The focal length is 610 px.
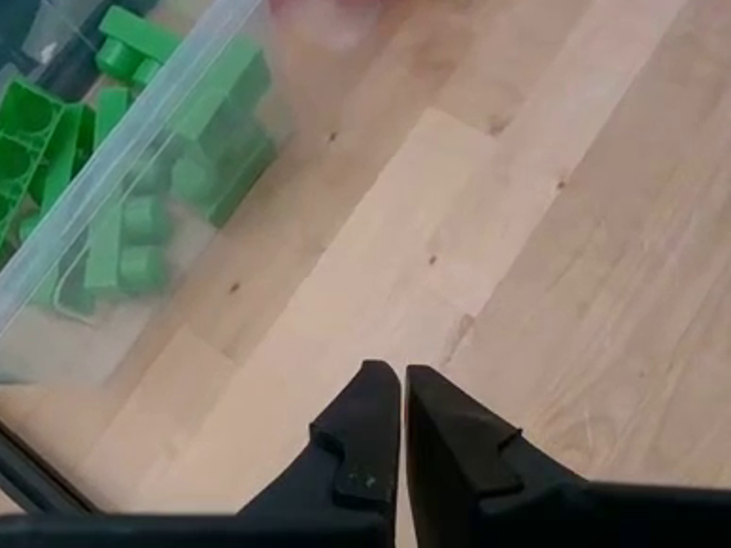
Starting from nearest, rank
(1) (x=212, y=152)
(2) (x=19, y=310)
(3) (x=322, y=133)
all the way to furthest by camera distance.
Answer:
(2) (x=19, y=310), (1) (x=212, y=152), (3) (x=322, y=133)

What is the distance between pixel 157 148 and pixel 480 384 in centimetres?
20.5

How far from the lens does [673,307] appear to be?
0.336 metres

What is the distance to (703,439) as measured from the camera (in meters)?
0.317

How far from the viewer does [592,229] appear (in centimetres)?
35.2

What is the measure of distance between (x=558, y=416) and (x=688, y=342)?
0.256 ft

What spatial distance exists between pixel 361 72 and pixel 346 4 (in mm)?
51

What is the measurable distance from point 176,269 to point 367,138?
0.141 meters

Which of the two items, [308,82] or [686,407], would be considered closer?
[686,407]

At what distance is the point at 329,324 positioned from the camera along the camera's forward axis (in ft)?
1.161

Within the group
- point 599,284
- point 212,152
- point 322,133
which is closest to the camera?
point 212,152

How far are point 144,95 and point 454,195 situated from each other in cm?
19.1

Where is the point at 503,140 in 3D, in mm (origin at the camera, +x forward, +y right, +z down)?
(372, 81, -79)

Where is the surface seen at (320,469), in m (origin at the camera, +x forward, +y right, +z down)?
(0.066, -0.005, 0.021)

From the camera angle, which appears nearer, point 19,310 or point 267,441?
point 19,310

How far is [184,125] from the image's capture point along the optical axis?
270 mm

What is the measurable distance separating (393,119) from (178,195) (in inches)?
5.70

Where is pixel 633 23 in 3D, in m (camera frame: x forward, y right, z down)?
(0.383, 0.161, -0.151)

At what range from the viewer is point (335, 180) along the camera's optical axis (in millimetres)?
377

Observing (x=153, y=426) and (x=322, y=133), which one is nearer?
(x=153, y=426)

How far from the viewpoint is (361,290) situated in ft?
1.171

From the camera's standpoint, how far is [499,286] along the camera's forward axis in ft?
1.145

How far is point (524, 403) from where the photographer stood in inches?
13.02
